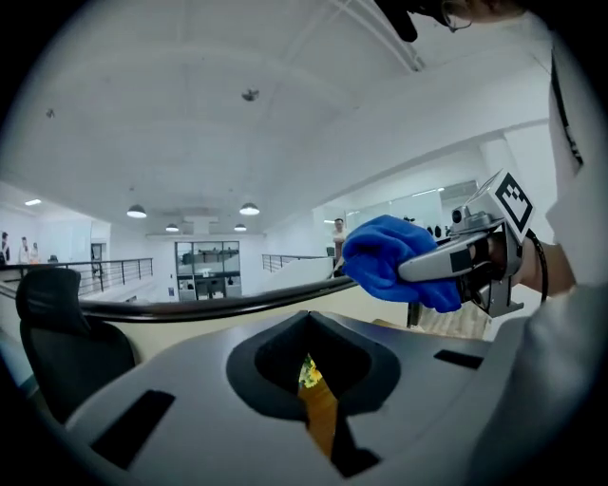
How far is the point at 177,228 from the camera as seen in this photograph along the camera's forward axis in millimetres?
4403

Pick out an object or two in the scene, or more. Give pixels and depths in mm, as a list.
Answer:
- cloth (389, 261): 143 mm

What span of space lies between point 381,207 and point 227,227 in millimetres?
5914

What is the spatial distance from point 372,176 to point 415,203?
212.8 centimetres

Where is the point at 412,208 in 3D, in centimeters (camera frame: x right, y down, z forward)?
(270.0, -84.4, 310.5)

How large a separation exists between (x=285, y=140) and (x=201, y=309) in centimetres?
336.8

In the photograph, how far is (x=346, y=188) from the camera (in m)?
2.33

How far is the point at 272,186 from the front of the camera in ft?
14.22

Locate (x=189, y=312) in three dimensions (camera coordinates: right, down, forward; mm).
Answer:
(-375, 230, 356)

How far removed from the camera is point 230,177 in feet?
11.74

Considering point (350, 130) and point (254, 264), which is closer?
point (350, 130)

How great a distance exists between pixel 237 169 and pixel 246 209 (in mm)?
1107

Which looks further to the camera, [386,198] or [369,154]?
[386,198]

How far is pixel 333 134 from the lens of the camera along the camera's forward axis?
238.4 cm

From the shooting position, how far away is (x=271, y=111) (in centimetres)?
196.8

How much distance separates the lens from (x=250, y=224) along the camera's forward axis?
5.92 meters

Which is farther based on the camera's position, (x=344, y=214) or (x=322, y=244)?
(x=344, y=214)

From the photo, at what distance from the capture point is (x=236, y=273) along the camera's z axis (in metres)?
6.00
